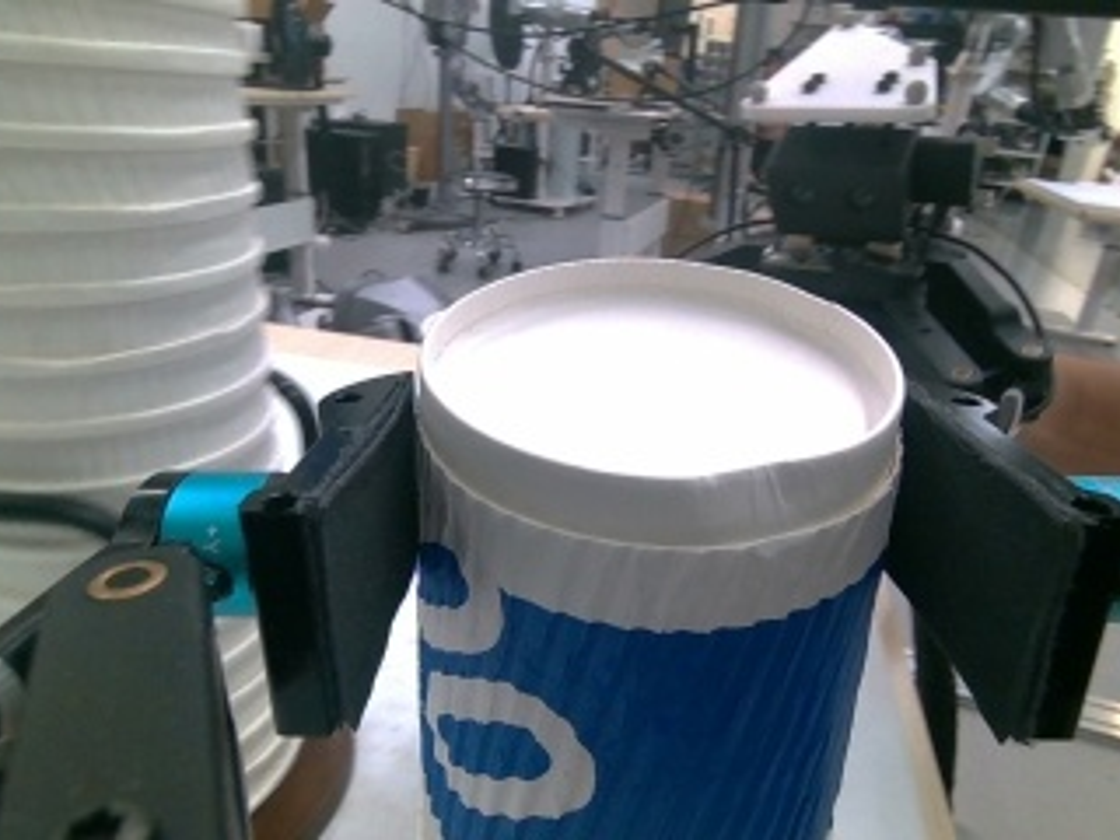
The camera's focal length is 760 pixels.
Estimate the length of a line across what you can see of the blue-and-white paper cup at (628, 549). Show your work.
Physical span ≈ 5.2 cm
Edge pixels: (425, 546), (877, 553)
Span in the image = √((877 - 425)² + (553 - 546)²) = 452 px
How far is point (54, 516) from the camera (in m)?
0.153
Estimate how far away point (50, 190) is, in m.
0.138
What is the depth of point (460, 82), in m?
3.975
